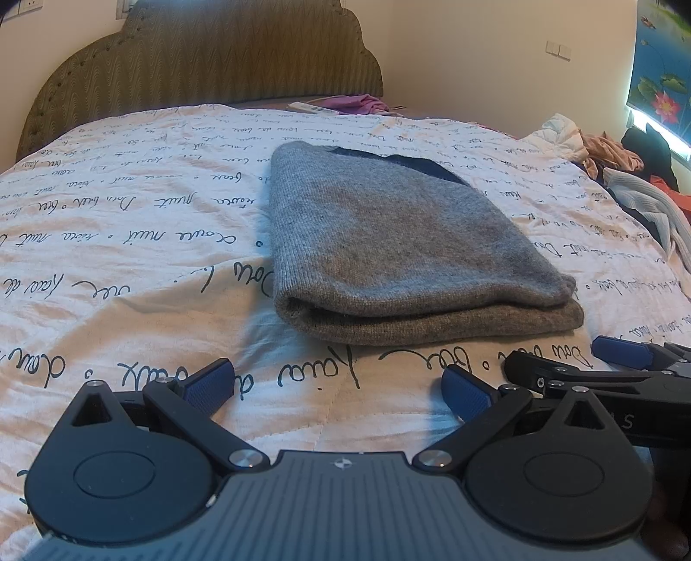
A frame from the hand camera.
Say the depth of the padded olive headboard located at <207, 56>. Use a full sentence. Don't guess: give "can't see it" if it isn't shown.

In camera coordinates, the padded olive headboard located at <207, 56> has a depth of 33.9 inches.

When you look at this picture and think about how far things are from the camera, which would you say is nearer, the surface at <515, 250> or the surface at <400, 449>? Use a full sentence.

Of the surface at <515, 250> and the surface at <400, 449>, the shallower in depth is the surface at <400, 449>.

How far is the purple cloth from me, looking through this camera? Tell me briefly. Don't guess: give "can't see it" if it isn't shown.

The depth of the purple cloth is 37.9 inches.

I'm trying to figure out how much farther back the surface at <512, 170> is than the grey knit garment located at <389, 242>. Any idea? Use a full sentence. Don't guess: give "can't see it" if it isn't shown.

The difference in camera distance, the surface at <512, 170> minus the grey knit garment located at <389, 242>, is 13.6 inches.

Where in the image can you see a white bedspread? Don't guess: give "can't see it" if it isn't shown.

<130, 242>

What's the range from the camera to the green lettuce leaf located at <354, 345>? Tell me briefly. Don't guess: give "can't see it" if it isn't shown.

can't see it

